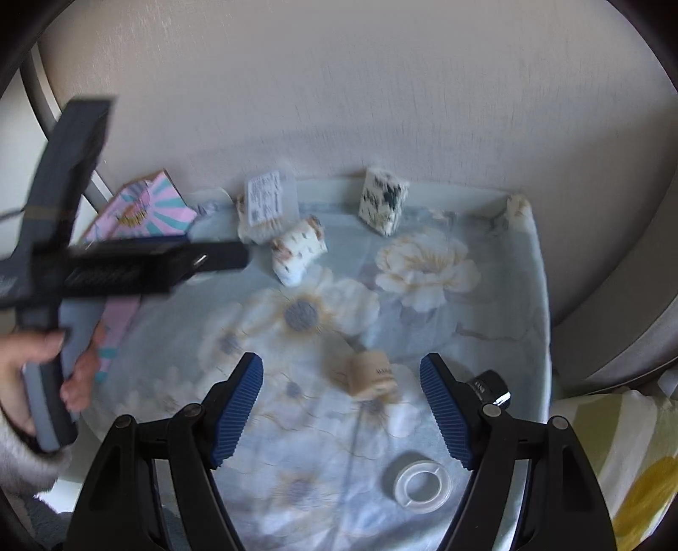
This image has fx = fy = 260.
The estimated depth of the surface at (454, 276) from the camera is 224 mm.
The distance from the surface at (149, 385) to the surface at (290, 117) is 312 mm.
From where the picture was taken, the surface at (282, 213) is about 256 mm away.
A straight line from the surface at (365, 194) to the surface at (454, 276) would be 121 mm long.
